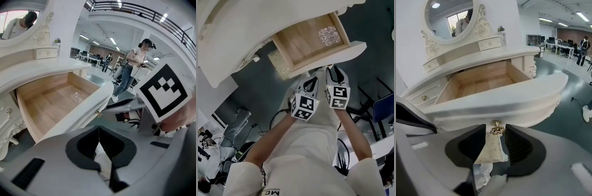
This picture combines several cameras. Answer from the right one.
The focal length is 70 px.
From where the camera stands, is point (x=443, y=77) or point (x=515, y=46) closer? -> point (x=443, y=77)
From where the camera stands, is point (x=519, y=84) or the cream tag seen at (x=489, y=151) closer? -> point (x=519, y=84)
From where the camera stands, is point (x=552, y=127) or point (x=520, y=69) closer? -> point (x=520, y=69)
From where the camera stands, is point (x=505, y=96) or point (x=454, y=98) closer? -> point (x=505, y=96)
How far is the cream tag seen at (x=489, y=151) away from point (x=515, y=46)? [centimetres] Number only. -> 61.5
